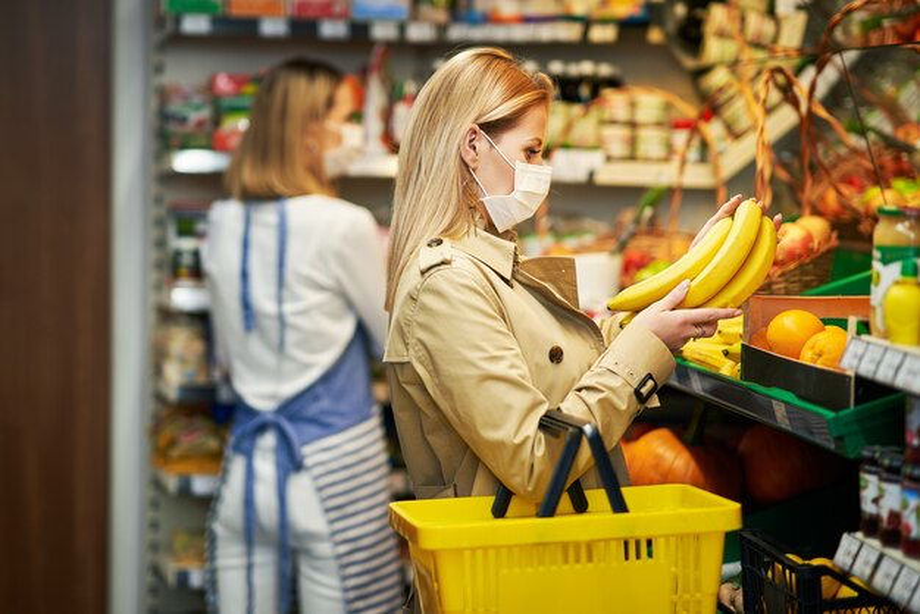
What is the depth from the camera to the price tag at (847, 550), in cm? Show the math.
Edges: (856, 532), (840, 569)
Actual span parallel to the image plane ≈ 5.6 cm
Span in the image = sqrt((856 - 840)^2 + (569 - 532)^2) = 40 px
Focal length ≈ 1310 px
Distance = focal length * actual span / span in the image = 1310 * 5.6 / 40 = 183.4 cm
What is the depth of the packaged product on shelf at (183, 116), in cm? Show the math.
Edges: (177, 84), (177, 148)
Actual span parallel to the image plane ≈ 23.0 cm
Span in the image = 148 - 84 = 64 px
Distance = focal length * actual span / span in the image = 1310 * 23.0 / 64 = 470.8 cm
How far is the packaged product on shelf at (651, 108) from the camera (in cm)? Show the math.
Edges: (633, 108), (669, 108)
Actual span parallel to the image plane ≈ 12.1 cm
Span in the image = 669 - 633 = 36 px
Distance = focal length * actual span / span in the image = 1310 * 12.1 / 36 = 440.3 cm
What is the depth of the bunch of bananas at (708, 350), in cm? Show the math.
Edges: (738, 315), (738, 378)
Actual span parallel to the image plane ≈ 12.4 cm
Span in the image = 378 - 315 = 63 px
Distance = focal length * actual span / span in the image = 1310 * 12.4 / 63 = 257.8 cm
